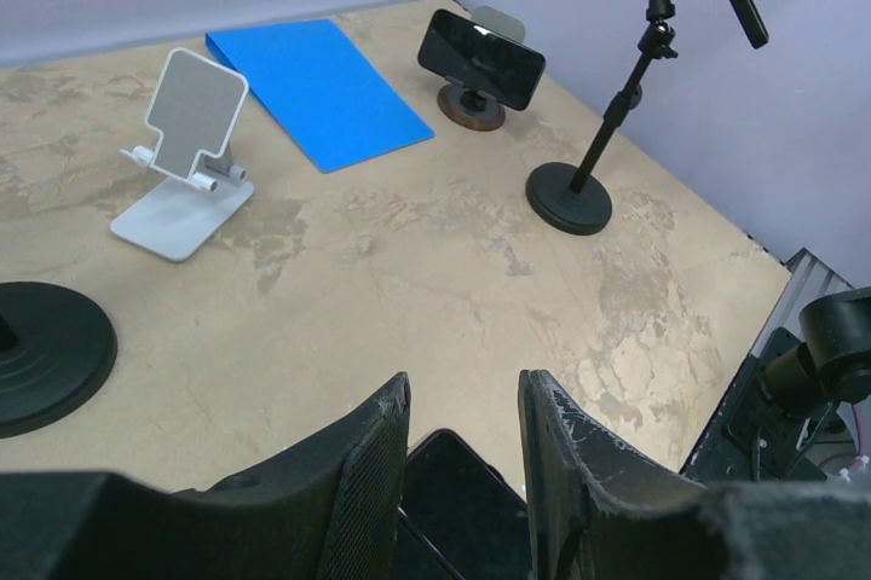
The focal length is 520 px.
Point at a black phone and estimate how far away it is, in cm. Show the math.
Pixel: (467, 53)
Edges: (426, 35), (536, 85)
Apparent span = sqrt((536 - 426)**2 + (85 - 35)**2) = 121 px
Actual span ~ 14.2 cm
Depth = focal length * actual span / apparent span = 520 * 14.2 / 121 = 61.0 cm
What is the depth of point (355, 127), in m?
0.590
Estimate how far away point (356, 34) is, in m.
0.706
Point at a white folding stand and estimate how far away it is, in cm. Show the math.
Pixel: (172, 220)
Edges: (147, 251), (235, 73)
Apparent span = sqrt((235 - 147)**2 + (251 - 73)**2) = 199 px
Actual span ~ 16.0 cm
Depth = focal length * actual span / apparent span = 520 * 16.0 / 199 = 41.8 cm
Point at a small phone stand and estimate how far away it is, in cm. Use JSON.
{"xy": [471, 108], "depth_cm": 67.4}
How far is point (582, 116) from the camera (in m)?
0.783
